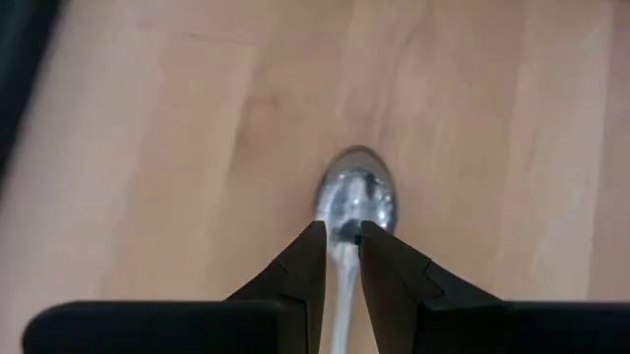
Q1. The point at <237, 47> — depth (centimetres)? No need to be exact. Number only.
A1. 17

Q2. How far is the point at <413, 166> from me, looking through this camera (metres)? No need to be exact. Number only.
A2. 0.16

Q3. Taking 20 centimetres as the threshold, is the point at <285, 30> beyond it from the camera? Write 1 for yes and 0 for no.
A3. 0

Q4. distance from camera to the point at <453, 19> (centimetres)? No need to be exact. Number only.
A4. 17

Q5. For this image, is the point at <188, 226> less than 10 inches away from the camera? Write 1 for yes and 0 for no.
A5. 1

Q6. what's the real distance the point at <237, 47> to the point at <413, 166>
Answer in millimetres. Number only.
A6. 110

